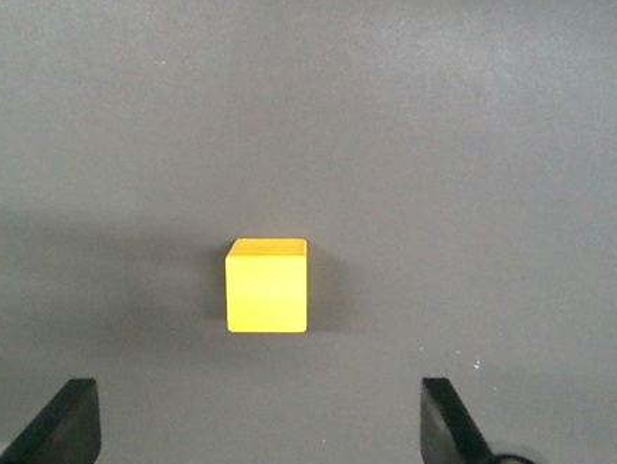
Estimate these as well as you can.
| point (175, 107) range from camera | 36.8 cm |
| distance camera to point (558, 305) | 40.0 cm |
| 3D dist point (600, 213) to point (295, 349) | 23.4 cm |
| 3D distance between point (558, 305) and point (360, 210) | 15.7 cm |
